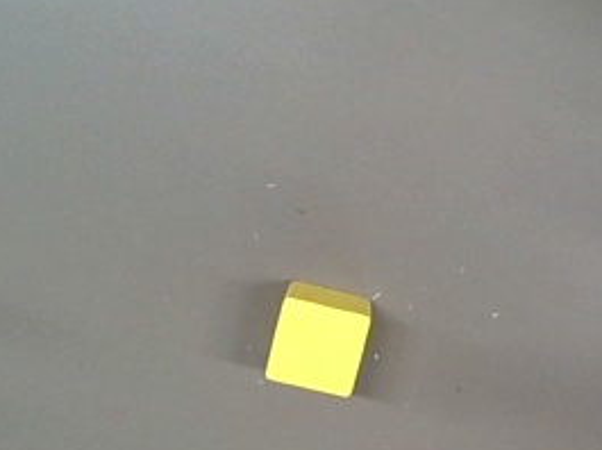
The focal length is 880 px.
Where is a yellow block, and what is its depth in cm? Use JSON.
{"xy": [323, 326], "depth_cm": 48.7}
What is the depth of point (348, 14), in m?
0.498
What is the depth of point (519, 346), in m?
0.546
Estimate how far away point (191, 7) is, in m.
0.492
